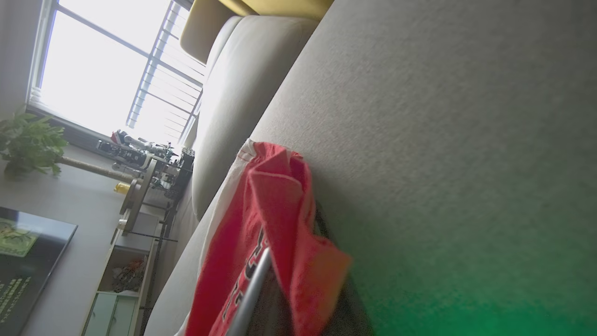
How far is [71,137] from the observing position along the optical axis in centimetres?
316.9

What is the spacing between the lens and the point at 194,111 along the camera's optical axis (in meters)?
3.666

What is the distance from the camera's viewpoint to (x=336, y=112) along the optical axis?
143 mm

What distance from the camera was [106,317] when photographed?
67.09 inches

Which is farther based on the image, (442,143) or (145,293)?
(145,293)

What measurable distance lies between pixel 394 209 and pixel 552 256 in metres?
0.046

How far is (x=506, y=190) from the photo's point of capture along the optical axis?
0.219 ft

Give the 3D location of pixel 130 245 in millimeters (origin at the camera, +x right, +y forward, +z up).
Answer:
(-1678, 2262, -579)

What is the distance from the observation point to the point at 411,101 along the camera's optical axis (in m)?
0.101

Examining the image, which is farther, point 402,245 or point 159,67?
point 159,67

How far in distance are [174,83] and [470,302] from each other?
414.0cm

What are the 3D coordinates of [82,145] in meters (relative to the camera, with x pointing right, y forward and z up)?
(-3.181, 3.271, 0.598)

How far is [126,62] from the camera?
3088 mm

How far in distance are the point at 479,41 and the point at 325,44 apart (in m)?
0.135

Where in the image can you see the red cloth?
(280, 209)

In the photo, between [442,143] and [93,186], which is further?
[93,186]

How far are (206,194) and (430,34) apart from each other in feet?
1.859

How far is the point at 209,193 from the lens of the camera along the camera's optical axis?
0.578m
